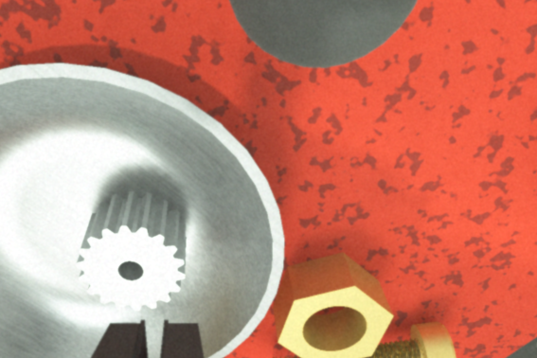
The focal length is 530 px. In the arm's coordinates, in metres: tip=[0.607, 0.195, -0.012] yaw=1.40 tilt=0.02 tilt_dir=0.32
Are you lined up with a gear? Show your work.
Gear: at (135, 241)
Spot straight below the gripper: (174, 178)
Offset right in the picture ~ -0.010 m
Offset up in the picture ~ -0.010 m
Picture right, in the arm's axes = (cos(yaw), sin(yaw)) = (cos(1.40), sin(1.40)) = (0.170, 0.985)
Picture up, in the arm's axes = (-sin(yaw), cos(yaw)) = (-0.985, 0.170)
Move = offset right * picture right + offset up * picture up = -0.010 * (0.170, 0.985) + (-0.010) * (-0.985, 0.170) = (0.008, -0.012) m
Goal = tip + move = (0.607, 0.195) + (0.008, -0.012) = (0.615, 0.183) m
Length of the move = sqrt(0.008**2 + (-0.012)**2) = 0.014 m
Lined up (within 0.02 m)? 0.014 < 0.02, so yes
